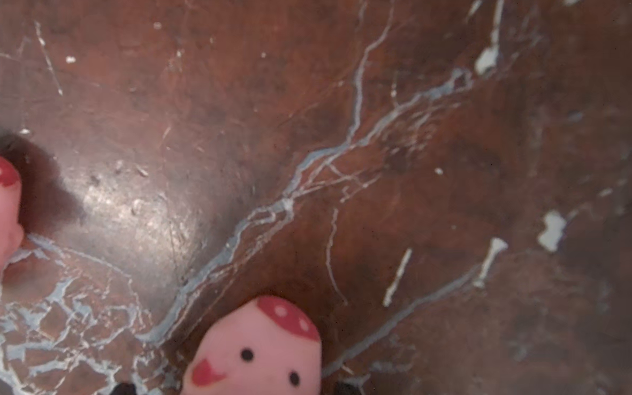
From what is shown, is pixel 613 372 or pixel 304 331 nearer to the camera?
pixel 304 331

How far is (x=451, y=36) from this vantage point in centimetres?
9.1

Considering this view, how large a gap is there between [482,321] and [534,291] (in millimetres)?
13

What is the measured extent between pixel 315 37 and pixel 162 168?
49mm

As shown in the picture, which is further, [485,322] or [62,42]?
[485,322]

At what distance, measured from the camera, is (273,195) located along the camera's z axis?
0.309 feet

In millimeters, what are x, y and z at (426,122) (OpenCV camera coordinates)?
(24, -17, 94)

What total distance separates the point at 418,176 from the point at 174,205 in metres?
0.062

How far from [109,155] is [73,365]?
0.209ft

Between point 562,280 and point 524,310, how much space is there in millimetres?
11

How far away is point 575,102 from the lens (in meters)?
0.096

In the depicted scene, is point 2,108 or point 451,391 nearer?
point 2,108

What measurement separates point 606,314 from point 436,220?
1.75 inches

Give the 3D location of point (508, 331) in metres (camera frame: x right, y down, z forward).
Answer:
(0.046, 0.031, 0.106)

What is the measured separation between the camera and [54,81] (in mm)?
84

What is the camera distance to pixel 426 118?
94 mm

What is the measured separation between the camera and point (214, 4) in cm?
8.4

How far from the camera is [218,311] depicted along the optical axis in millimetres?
99

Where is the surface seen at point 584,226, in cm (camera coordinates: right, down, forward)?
(6.0, 0.6, 10.2)

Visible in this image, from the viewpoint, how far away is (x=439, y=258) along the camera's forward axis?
0.330ft

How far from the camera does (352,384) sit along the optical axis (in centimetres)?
10.6
